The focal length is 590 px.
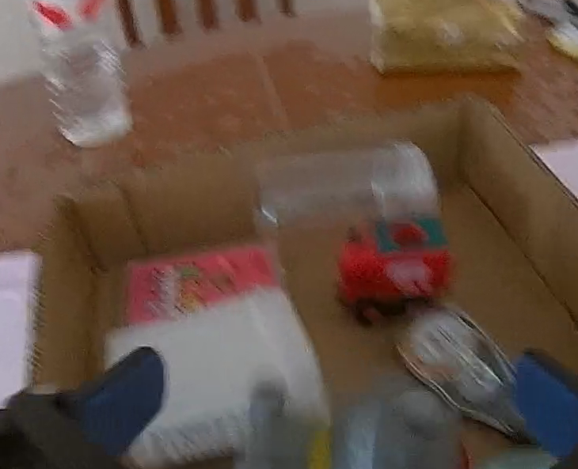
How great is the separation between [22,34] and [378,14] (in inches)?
38.48

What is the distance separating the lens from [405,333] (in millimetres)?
286

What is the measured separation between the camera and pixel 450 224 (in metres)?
0.34

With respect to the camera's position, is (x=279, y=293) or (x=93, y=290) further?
(x=93, y=290)

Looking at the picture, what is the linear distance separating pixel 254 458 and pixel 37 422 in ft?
0.39

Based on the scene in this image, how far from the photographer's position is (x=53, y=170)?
0.45 meters

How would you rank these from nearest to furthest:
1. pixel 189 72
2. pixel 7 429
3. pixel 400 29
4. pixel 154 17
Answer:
1. pixel 7 429
2. pixel 400 29
3. pixel 189 72
4. pixel 154 17

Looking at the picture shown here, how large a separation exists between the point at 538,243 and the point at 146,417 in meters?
0.23

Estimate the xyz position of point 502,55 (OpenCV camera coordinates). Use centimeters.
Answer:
(18.6, -15.8, 47.8)

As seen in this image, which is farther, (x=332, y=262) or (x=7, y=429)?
(x=332, y=262)

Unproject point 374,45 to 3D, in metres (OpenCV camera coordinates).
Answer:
(0.073, -0.165, 0.494)

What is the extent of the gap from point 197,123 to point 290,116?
0.08m

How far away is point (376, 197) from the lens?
0.993 ft

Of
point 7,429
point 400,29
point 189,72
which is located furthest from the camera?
point 189,72

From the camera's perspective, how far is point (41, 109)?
1.714ft

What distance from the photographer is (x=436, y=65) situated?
49.1 centimetres

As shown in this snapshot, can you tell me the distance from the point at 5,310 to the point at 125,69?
1.013 feet

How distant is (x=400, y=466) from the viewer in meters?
0.17

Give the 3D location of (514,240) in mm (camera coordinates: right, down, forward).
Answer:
(128, 4, 319)

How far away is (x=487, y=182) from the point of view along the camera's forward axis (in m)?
0.34

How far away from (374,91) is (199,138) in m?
0.15

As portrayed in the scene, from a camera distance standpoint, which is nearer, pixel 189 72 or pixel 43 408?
pixel 43 408

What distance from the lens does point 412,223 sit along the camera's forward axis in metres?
0.27
